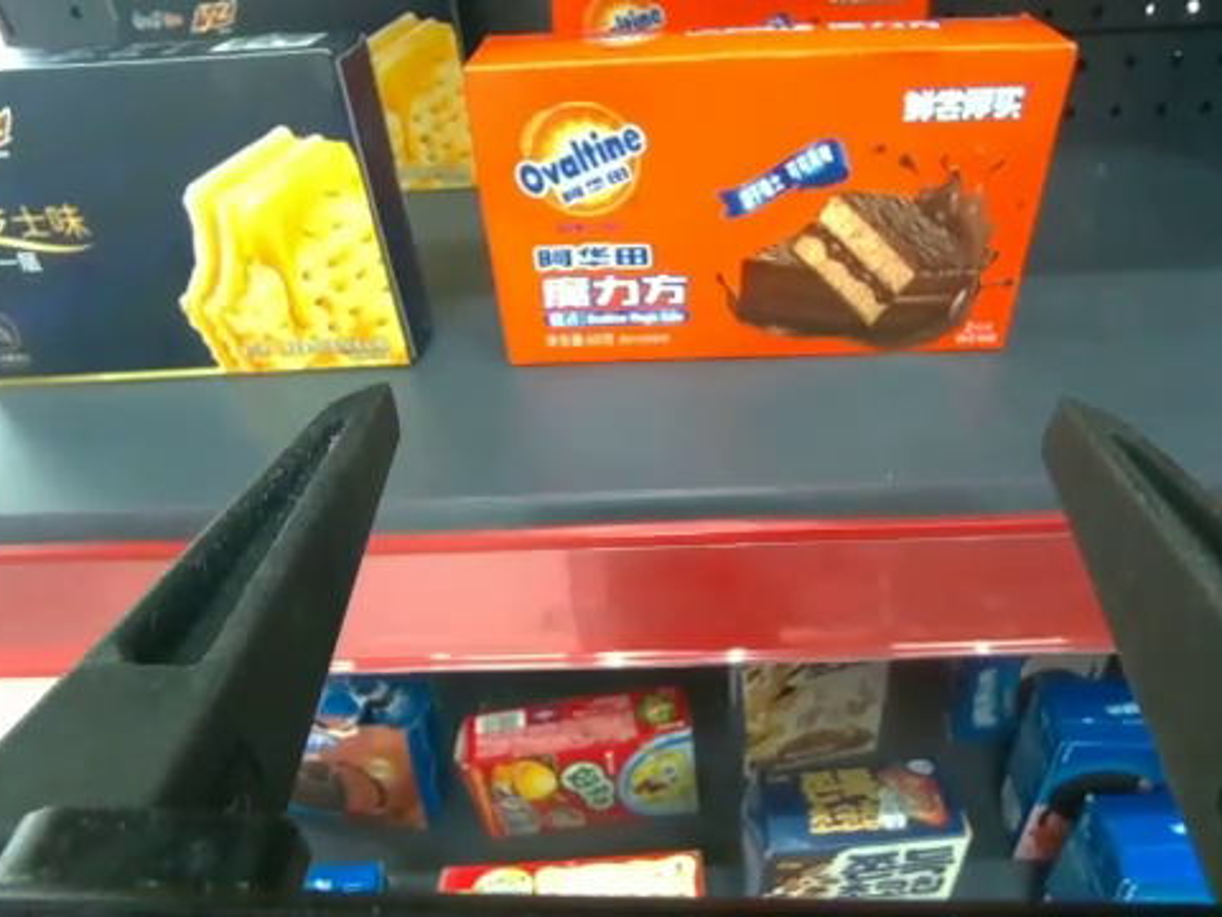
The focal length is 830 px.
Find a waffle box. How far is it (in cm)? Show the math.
Position in the image: (775, 207)
Edge pixels: (483, 199), (1043, 182)
Apparent size = √((1043 − 483)² + (199 − 182)²) = 560 px
Real size ≈ 16.8 cm
Distance = focal length × real size / apparent size = 830 × 16.8 / 560 = 24.9 cm
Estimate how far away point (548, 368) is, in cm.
28.6
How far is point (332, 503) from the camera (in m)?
0.101
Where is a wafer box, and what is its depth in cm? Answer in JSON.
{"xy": [413, 54], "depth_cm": 37.7}
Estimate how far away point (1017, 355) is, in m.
0.284
